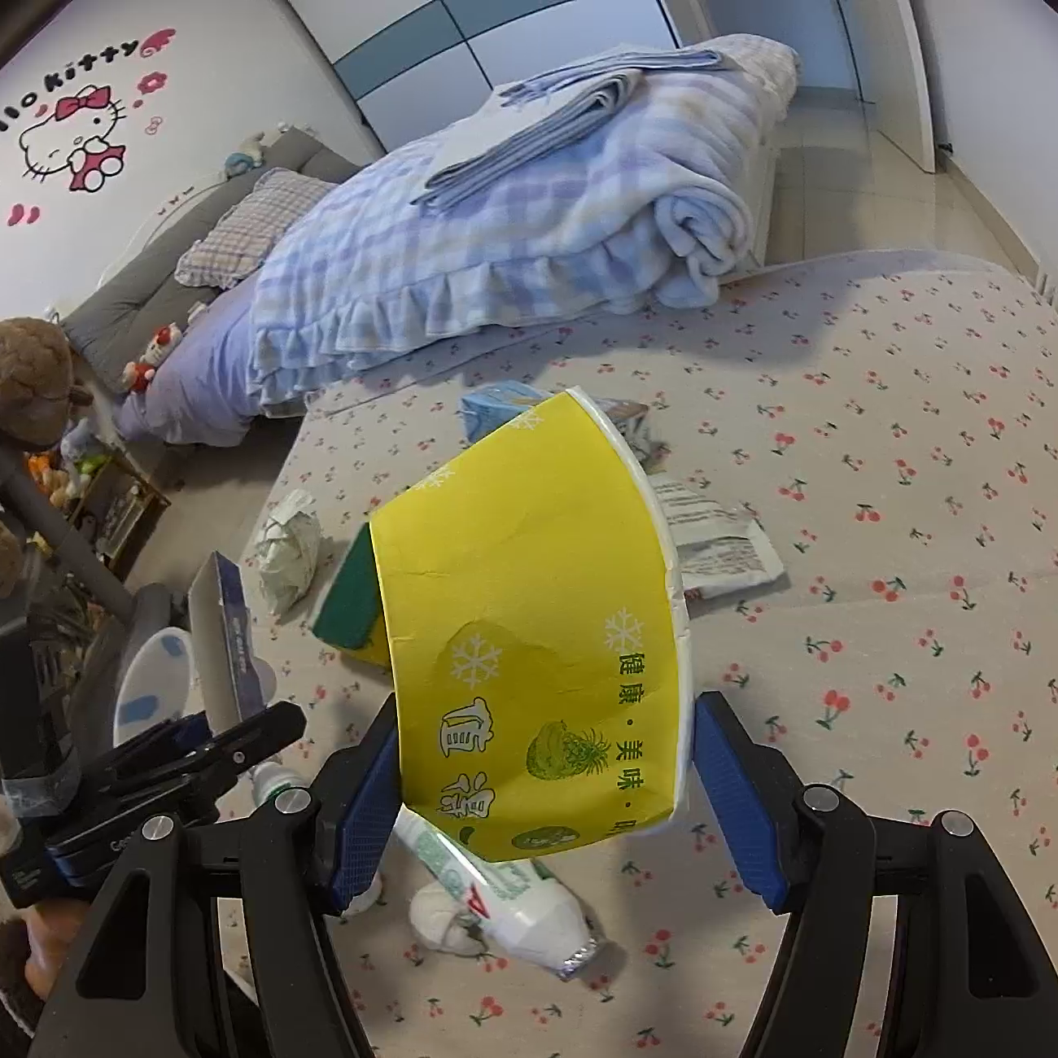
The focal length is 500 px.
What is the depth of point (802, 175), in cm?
115.2
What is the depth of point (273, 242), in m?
1.273
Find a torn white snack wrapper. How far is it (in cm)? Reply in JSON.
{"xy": [290, 538], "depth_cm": 34.4}
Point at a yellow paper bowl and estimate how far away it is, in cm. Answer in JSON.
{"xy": [529, 578], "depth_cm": 10.0}
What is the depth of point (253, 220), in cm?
124.8
